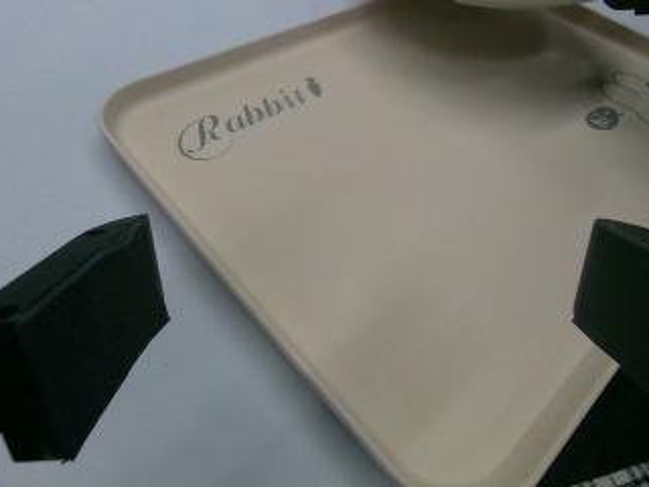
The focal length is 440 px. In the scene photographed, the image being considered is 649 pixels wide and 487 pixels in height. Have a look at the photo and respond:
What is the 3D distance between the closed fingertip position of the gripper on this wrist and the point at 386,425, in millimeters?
81

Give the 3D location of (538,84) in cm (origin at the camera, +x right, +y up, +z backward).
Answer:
(15.1, 11.2, -30.4)

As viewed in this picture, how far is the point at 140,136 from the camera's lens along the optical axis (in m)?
0.242

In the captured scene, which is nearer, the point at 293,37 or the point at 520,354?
the point at 520,354

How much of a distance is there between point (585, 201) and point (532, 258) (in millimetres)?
59

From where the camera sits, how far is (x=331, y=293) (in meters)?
0.192

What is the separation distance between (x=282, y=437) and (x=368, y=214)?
0.112m

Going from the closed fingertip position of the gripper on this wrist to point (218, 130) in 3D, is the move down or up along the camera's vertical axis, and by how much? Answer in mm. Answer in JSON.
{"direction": "up", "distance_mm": 65}

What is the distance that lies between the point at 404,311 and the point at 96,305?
0.449 feet

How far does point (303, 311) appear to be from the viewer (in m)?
0.185

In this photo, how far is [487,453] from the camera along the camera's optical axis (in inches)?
6.13

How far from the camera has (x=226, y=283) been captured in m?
0.182

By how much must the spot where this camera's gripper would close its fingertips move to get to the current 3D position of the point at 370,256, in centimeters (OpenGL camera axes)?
(0.8, -0.4, -9.4)

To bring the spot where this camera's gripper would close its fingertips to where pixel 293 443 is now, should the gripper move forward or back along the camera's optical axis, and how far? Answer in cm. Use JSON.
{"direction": "forward", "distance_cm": 4.4}

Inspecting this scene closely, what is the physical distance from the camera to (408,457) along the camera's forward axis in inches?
6.03

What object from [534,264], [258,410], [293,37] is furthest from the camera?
[293,37]

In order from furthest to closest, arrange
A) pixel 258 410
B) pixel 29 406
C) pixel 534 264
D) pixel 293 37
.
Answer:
pixel 293 37, pixel 534 264, pixel 258 410, pixel 29 406

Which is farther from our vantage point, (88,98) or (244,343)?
(88,98)

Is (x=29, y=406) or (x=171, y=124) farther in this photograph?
(x=171, y=124)

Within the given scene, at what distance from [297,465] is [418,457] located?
0.043 m

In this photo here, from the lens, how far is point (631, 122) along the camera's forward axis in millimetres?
285

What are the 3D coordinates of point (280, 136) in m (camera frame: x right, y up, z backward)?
(-0.025, 0.060, -0.250)

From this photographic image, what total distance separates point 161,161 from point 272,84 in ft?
0.299

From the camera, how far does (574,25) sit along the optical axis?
36.1cm

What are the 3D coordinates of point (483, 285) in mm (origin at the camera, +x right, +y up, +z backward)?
(73, -19, -201)

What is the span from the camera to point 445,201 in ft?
0.755

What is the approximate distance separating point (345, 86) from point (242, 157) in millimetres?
91
